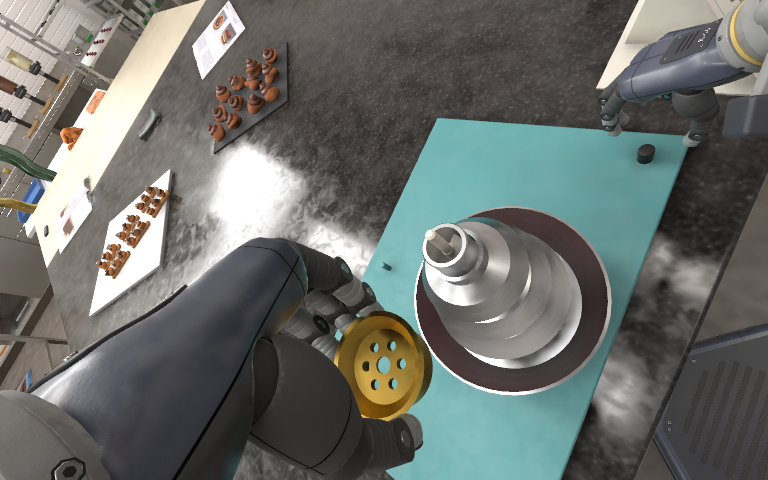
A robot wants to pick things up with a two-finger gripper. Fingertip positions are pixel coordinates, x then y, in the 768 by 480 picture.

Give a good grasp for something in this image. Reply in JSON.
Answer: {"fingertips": [[627, 157], [664, 156]]}

